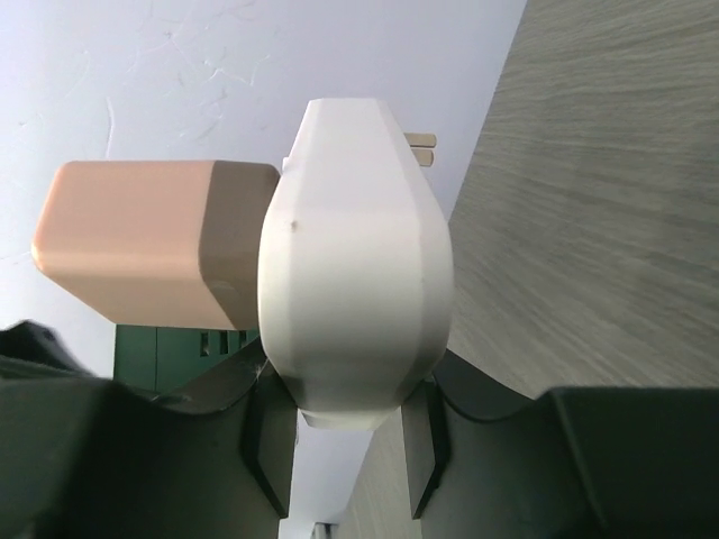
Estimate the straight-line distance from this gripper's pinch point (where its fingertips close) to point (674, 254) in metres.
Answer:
0.13

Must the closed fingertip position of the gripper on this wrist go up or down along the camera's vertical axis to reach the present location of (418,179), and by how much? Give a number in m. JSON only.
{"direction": "up", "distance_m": 0.036}

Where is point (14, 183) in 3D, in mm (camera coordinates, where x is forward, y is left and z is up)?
(365, 291, 72)

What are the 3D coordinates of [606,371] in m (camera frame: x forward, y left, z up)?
(0.187, -0.105, -0.044)

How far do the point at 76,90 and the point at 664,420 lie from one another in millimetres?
433

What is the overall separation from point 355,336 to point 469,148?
363 millimetres

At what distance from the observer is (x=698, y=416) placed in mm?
33

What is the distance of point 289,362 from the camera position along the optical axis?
0.262 ft

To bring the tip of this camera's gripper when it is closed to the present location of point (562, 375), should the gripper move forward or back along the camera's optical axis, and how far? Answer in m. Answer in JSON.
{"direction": "forward", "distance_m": 0.061}

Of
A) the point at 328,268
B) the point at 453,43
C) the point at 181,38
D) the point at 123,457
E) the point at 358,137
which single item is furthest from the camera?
the point at 453,43

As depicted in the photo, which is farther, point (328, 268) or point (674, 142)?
point (674, 142)

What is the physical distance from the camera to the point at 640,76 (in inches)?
7.95

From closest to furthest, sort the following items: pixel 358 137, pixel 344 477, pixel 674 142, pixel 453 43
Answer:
pixel 358 137, pixel 674 142, pixel 453 43, pixel 344 477

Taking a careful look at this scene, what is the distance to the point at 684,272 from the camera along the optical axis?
163mm

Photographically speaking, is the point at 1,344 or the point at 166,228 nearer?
the point at 166,228

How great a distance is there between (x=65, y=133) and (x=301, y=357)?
0.39 meters

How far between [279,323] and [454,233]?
29.7 cm

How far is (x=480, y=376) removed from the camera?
9.0cm

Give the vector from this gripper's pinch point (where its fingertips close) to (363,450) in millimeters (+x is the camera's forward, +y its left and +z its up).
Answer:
(301, -5, -169)

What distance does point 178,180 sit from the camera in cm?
8.7

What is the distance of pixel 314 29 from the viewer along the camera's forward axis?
14.27 inches

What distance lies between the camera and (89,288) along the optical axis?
3.57 inches

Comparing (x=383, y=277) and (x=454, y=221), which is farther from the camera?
(x=454, y=221)

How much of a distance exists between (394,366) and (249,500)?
0.110 feet

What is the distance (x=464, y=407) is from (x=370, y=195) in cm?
4.0

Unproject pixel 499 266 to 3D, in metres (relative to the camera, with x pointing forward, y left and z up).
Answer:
(0.282, -0.089, 0.001)

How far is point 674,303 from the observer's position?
0.537 ft
